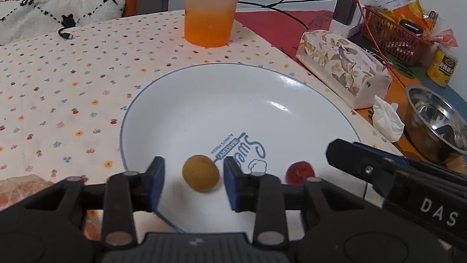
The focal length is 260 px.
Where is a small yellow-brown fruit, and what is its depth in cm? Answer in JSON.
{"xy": [200, 173], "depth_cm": 18.4}
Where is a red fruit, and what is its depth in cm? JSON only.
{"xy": [300, 172], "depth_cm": 18.7}
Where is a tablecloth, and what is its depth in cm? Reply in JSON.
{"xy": [24, 77], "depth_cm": 29.2}
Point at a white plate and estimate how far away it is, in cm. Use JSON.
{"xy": [163, 91], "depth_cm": 23.9}
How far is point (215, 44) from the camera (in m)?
0.39
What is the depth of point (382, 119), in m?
0.25
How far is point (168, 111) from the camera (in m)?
0.23
